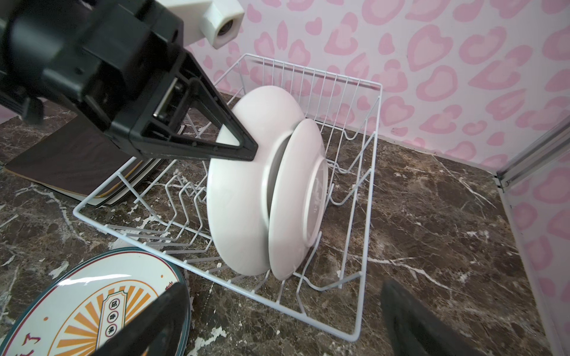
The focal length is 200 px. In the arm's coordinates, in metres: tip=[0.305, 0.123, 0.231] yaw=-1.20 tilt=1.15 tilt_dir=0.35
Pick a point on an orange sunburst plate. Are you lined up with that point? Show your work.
Orange sunburst plate: pixel (77, 307)
Spot straight below the gripper: (274, 330)
Offset right in the picture ≈ -0.259 m
Offset up in the picture ≈ 0.023 m
Picture right, in the arm's axes = (cos(yaw), sin(yaw)) = (cos(-1.20), sin(-1.20)) = (0.362, -0.932)
Picture up, in the arm's axes = (-sin(yaw), cos(yaw)) = (0.932, 0.362)
Move = offset right × picture right + offset up × picture up = -0.259 × (0.362, -0.932) + 0.023 × (0.932, 0.362) = (-0.072, 0.250) m
Target = tip + move = (0.305, 0.123) + (-0.072, 0.250) = (0.233, 0.373) m
Length of the move = √((-0.072)² + 0.250²) = 0.260 m
Lined up (within 0.02 m)? 0.260 ≥ 0.02, so no
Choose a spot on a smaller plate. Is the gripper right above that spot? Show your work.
Smaller plate: pixel (293, 209)
Spot straight below the gripper: (274, 330)
Offset right in the picture ≈ 0.014 m
Offset up in the picture ≈ 0.074 m
Picture right, in the arm's axes = (cos(yaw), sin(yaw)) = (cos(-1.20), sin(-1.20)) = (0.362, -0.932)
Picture up, in the arm's axes = (-sin(yaw), cos(yaw)) = (0.932, 0.362)
Move = offset right × picture right + offset up × picture up = 0.014 × (0.362, -0.932) + 0.074 × (0.932, 0.362) = (0.074, 0.014) m
Target = tip + move = (0.305, 0.123) + (0.074, 0.014) = (0.379, 0.137) m
Length of the move = √(0.074² + 0.014²) = 0.075 m
Lined up (within 0.02 m)? 0.075 ≥ 0.02, so no
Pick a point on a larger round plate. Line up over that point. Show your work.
Larger round plate: pixel (238, 200)
Spot straight below the gripper: (274, 330)
Offset right in the picture ≈ -0.033 m
Offset up in the picture ≈ 0.070 m
Picture right, in the arm's axes = (cos(yaw), sin(yaw)) = (cos(-1.20), sin(-1.20)) = (0.362, -0.932)
Picture up, in the arm's axes = (-sin(yaw), cos(yaw)) = (0.932, 0.362)
Move = offset right × picture right + offset up × picture up = -0.033 × (0.362, -0.932) + 0.070 × (0.932, 0.362) = (0.053, 0.056) m
Target = tip + move = (0.305, 0.123) + (0.053, 0.056) = (0.358, 0.179) m
Length of the move = √(0.053² + 0.056²) = 0.077 m
Lined up to begin with (within 0.02 m)? 0.077 ≥ 0.02, so no
